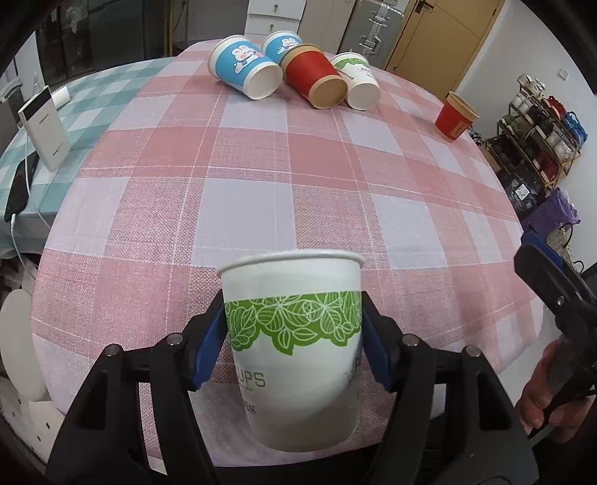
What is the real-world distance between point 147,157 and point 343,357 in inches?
8.66

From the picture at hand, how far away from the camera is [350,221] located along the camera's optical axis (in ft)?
0.616

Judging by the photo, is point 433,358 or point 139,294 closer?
point 433,358

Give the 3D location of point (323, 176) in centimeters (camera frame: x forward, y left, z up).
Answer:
(20.7, -2.9, 5.4)

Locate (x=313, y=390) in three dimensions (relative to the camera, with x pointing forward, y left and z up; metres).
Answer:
(0.071, -0.008, -0.058)

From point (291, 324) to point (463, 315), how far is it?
0.197 metres

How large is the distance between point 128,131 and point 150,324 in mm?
210

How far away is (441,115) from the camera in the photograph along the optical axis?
0.327 meters

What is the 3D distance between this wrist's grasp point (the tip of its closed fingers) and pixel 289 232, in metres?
0.054

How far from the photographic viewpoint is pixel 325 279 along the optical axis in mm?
80

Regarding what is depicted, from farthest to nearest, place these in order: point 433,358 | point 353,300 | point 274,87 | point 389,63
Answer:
point 389,63, point 274,87, point 353,300, point 433,358

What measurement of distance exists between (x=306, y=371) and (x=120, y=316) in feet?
0.408

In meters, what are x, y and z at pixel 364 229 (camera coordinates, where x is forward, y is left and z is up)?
(0.187, -0.060, 0.004)

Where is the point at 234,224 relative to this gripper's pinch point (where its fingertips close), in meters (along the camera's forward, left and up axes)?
(0.033, 0.042, 0.042)

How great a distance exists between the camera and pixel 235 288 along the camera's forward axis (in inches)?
3.40

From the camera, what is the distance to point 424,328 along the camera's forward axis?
0.504 ft

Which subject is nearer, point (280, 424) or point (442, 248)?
point (280, 424)

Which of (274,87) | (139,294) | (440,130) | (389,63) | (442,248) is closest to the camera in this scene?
(139,294)

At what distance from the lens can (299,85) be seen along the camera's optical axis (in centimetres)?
25.3

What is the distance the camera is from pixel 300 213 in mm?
181

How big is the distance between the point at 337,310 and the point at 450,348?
0.158 meters

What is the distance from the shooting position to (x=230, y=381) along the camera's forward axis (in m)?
0.112

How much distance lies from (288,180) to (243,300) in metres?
0.134

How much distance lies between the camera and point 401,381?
0.060 meters

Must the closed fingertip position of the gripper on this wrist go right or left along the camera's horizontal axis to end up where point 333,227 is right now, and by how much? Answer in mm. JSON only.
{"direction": "right", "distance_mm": 32}

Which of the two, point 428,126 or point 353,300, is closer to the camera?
point 353,300

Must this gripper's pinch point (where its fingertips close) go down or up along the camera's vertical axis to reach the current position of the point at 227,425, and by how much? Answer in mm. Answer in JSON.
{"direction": "down", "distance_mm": 78}
